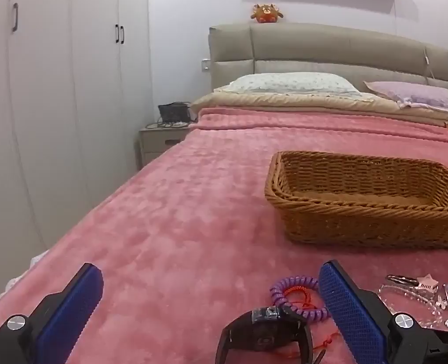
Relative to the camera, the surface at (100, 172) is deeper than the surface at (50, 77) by eighteen inches.
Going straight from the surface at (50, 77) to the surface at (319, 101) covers forty-eight inches.
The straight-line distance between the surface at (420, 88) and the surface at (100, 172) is seventy-three inches.
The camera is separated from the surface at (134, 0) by sixty-two inches.
